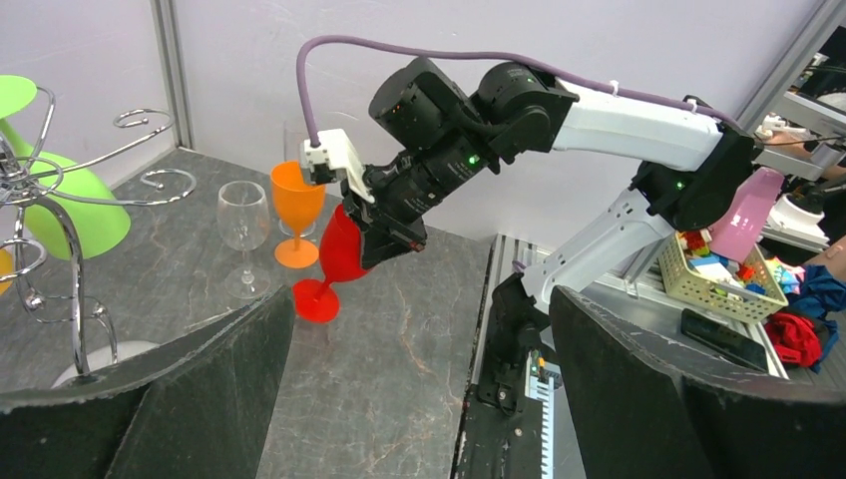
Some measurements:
Query: What side-to-side motion aligns the claw with the rack seen at (25, 194)? Answer in a sentence.
Result: It's 297 mm left.
Query: What is the distance between the camera and the rack seen at (25, 194)? Tell me briefly.
Result: 317 mm.
